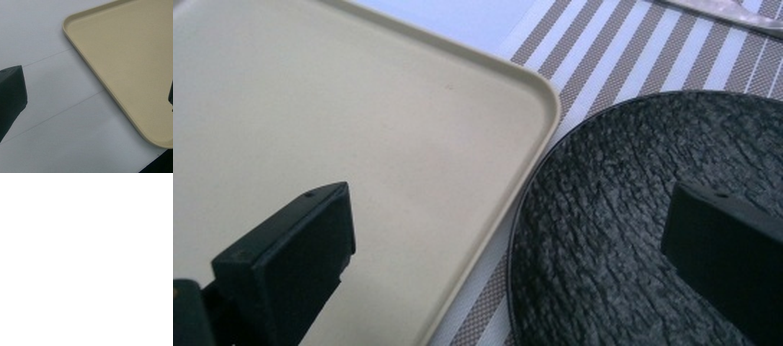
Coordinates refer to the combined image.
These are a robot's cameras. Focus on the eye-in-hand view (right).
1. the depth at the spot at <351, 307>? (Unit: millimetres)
~170 mm
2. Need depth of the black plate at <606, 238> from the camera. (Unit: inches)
~6.3 in
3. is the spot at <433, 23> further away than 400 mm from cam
no
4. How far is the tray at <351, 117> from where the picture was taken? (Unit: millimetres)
~223 mm
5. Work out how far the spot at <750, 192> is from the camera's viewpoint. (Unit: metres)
~0.164 m
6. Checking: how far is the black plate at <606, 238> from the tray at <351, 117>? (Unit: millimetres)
~184 mm
